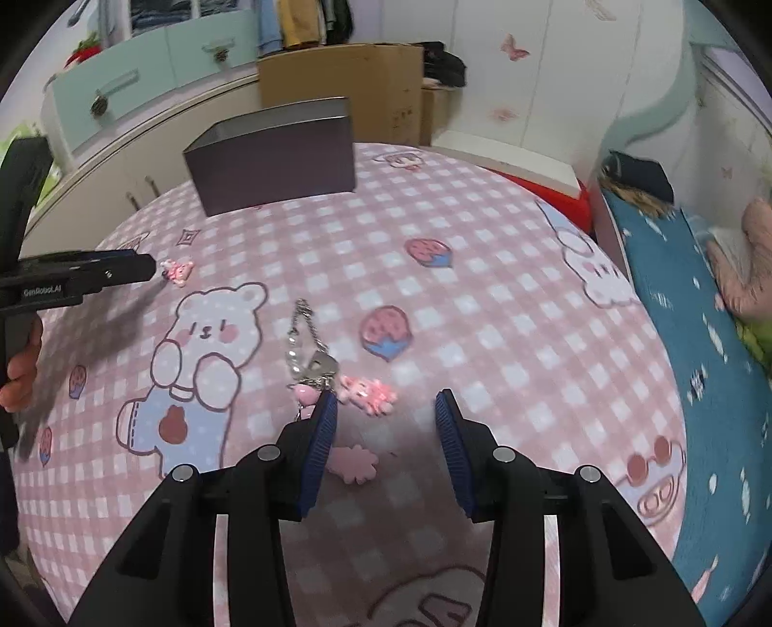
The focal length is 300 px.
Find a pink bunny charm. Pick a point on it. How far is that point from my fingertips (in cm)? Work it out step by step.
Where the fingertips would meet: pixel (389, 405), depth: about 12.9 cm
Pink bunny charm: pixel (371, 395), depth: about 13.2 cm
Forward = object depth - fingertip depth = 13.2 - 12.9 = 0.3 cm
Right of the fingertips: about -0.8 cm
Down from the fingertips: about -0.4 cm
Total distance = sqrt(forward^2 + right^2 + down^2) = sqrt(0.3^2 + (-0.8)^2 + (-0.4)^2) = 0.9 cm
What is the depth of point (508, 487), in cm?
6.3
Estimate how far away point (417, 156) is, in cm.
28.2
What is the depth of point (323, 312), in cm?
16.0
